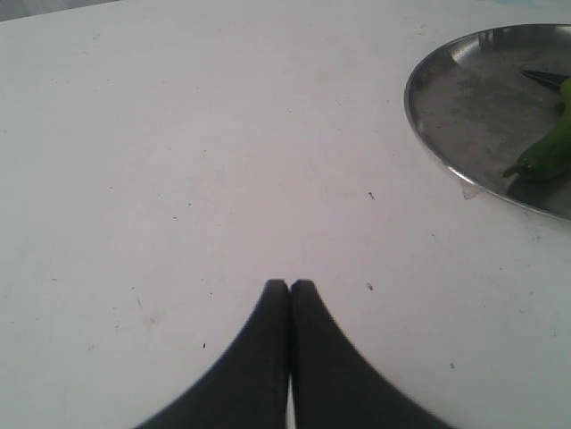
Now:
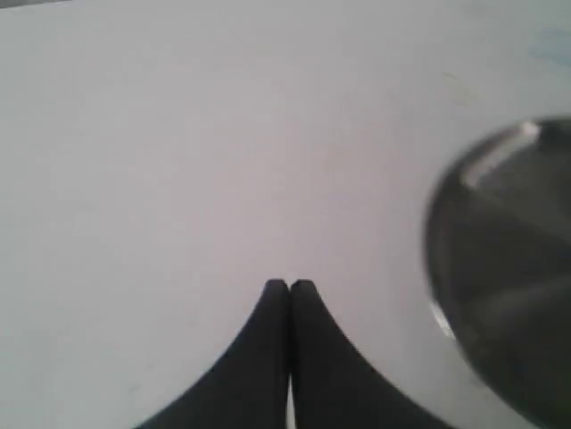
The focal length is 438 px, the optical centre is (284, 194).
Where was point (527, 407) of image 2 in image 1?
[494, 184]
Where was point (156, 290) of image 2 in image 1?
[162, 155]
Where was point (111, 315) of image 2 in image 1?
[123, 172]
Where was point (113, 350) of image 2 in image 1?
[126, 192]
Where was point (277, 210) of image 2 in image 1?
[266, 101]
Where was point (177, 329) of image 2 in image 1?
[182, 174]
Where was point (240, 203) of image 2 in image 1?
[233, 100]
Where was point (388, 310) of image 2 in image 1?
[367, 145]
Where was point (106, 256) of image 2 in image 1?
[116, 140]
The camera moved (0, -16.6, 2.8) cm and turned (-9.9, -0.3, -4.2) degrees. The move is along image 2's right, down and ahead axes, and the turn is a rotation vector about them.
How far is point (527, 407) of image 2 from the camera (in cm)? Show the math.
In image 1: (494, 184)
Lens distortion: small
Without the rotation = (494, 184) rotated by (9.9, 0.3, 4.2) degrees = (503, 123)
Parallax in y = 123 - 407 = -284 px
Pixels from centre = 123 - 194 = -71 px
Depth = (focal length * move down - pixels from centre * move ahead) / parallax = (438 * (-16.6) - (-71) * 2.8) / (-284) = (-7270.8 - (-198.8)) / (-284) = -7072 / (-284) = 24.9 cm
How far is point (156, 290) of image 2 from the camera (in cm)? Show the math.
In image 1: (162, 155)
Lens distortion: small
Without the rotation = (162, 155) rotated by (9.9, 0.3, 4.2) degrees = (167, 68)
Parallax in y = 68 - 290 = -222 px
Pixels from centre = 68 - 194 = -126 px
Depth = (focal length * move down - pixels from centre * move ahead) / parallax = (438 * (-16.6) - (-126) * 2.8) / (-222) = (-7270.8 - (-352.8)) / (-222) = -6918 / (-222) = 31.2 cm
